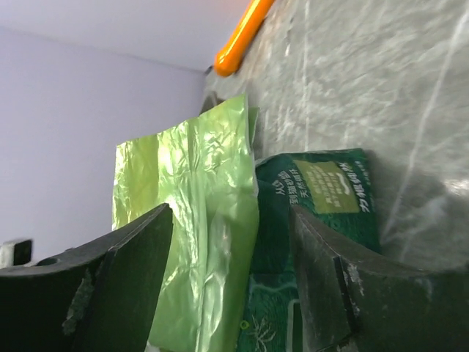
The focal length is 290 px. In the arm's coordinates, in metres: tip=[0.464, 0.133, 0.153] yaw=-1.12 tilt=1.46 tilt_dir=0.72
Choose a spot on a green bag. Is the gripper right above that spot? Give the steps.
Green bag: at (194, 166)
Spot straight below the gripper: (229, 210)
Error right in the image: about -0.006 m
Error up in the image: about 0.024 m
Image right, in the arm's axes = (cos(yaw), sin(yaw)) = (cos(-1.12), sin(-1.12)) = (0.436, -0.900)
Image up, in the arm's axes = (-sin(yaw), cos(yaw)) = (0.900, 0.436)
Move = error right * image right + error up * image up = -0.006 * (0.436, -0.900) + 0.024 * (0.900, 0.436) = (0.019, 0.016) m
New position = tip + move = (0.464, 0.133) + (0.019, 0.016) = (0.483, 0.149) m
Length of the move = sqrt(0.019^2 + 0.016^2) = 0.025 m
Lined up (within 0.02 m)? 0.025 >= 0.02, so no
